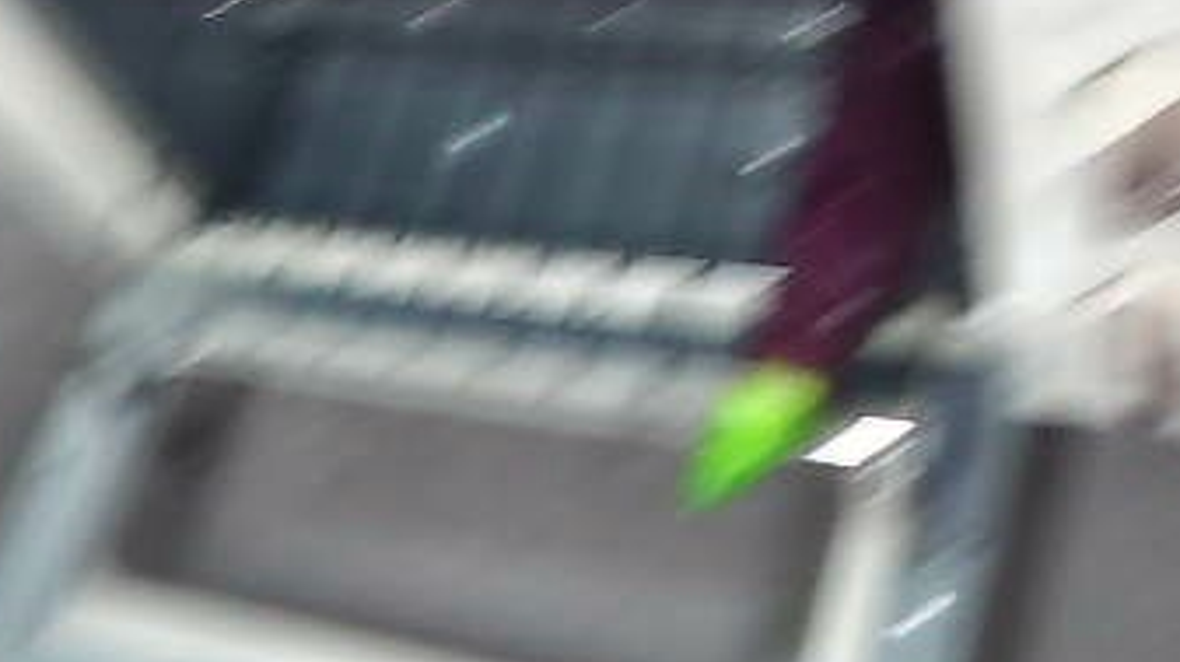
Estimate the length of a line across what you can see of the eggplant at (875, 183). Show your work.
Physical span ≈ 10.8 cm
Opposite edges: (776, 463), (937, 11)
Span in pixels = √((937 - 776)² + (463 - 11)²) = 480 px
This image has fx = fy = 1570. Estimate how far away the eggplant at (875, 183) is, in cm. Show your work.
Distance = focal length × physical span / span in pixels = 1570 × 10.8 / 480 = 35.3 cm
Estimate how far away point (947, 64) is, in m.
0.365
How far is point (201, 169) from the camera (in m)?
0.518
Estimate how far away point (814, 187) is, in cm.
37.4
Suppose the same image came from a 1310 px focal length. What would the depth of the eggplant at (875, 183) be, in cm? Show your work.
Distance = focal length × physical span / span in pixels = 1310 × 10.8 / 480 = 29.5 cm
